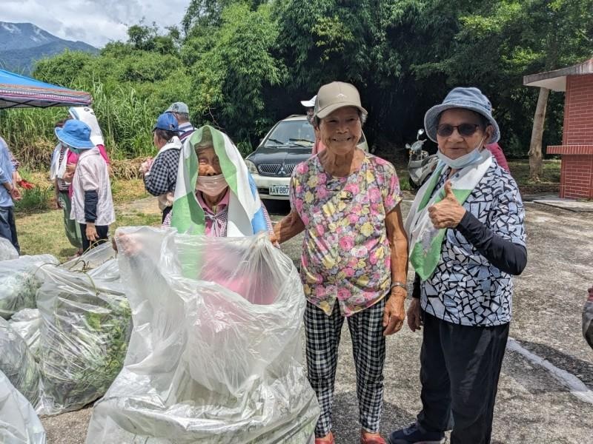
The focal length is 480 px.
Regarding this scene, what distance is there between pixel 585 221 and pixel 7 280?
801 cm

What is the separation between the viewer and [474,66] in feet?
41.2

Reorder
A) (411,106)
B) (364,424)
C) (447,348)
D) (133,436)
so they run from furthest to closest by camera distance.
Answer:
(411,106) > (364,424) > (447,348) > (133,436)

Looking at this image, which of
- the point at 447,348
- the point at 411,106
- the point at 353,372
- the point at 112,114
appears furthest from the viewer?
the point at 411,106

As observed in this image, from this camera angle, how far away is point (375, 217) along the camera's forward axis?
2.08 m

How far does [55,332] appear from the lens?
2658 millimetres

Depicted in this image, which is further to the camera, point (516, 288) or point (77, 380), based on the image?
point (516, 288)

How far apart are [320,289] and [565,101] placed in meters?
10.0

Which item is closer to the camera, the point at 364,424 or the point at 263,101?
the point at 364,424

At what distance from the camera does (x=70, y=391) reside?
271cm

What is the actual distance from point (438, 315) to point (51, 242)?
6414mm

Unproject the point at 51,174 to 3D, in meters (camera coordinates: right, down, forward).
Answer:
(-3.15, -0.61, 6.12)

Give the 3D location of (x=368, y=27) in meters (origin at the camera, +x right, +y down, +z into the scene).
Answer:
(2.16, -5.83, 14.23)

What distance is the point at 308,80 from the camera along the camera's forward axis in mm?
14602

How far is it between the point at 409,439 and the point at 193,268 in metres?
1.41

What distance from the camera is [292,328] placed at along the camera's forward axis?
1814mm

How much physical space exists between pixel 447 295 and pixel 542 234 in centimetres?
568

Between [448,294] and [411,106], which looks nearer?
[448,294]

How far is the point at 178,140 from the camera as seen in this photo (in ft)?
12.3

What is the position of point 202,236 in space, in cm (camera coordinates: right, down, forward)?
(-40, 6, 205)

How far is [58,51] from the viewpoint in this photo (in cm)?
2483

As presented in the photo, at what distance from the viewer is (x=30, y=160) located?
39.7ft

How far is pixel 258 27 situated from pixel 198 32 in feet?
44.1
